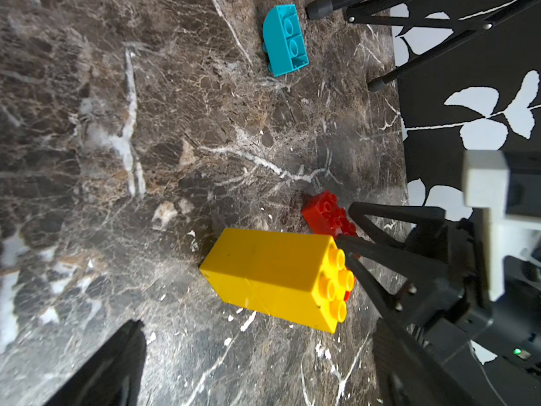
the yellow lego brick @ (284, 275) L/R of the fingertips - right
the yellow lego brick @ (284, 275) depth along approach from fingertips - 4.3 cm
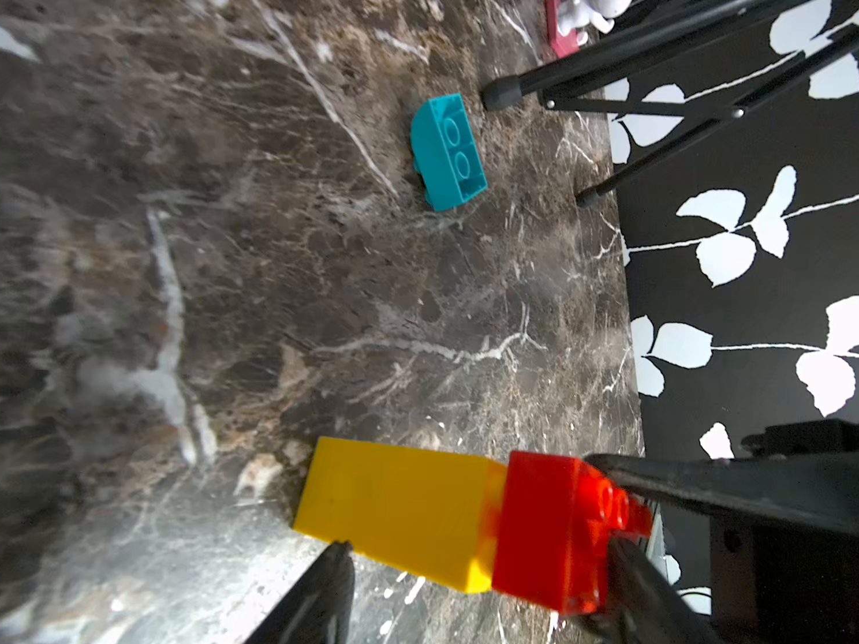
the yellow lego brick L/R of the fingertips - left
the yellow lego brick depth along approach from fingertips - 2.0 cm
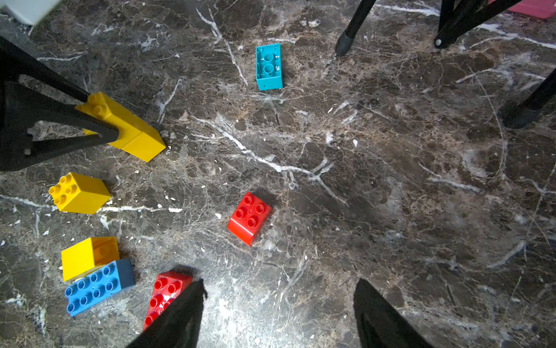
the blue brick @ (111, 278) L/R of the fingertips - left
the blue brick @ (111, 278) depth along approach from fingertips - 8.4 cm
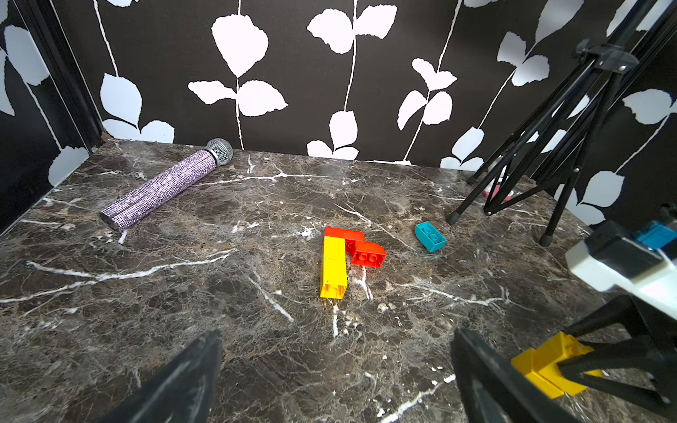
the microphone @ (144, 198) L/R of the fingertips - left
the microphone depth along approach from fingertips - 25.1 cm
